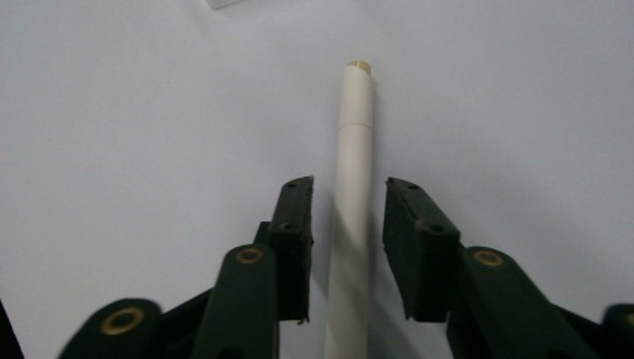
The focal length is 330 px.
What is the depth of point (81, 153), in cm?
13.4
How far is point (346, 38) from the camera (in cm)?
14.3
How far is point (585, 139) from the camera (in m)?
0.122
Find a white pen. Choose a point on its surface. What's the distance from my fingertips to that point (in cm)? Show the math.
Where the fingertips would meet: pixel (342, 198), depth ≈ 11.2 cm
White pen: pixel (349, 301), depth ≈ 10.2 cm
Forward = object depth − fingertip depth = 10.2 − 11.2 = -1.0 cm
Right of the fingertips ≈ 0.1 cm
Down from the fingertips ≈ 3.2 cm
Straight-line distance = √(forward² + right² + down²) = √((-1.0)² + 0.1² + 3.2²) = 3.4 cm
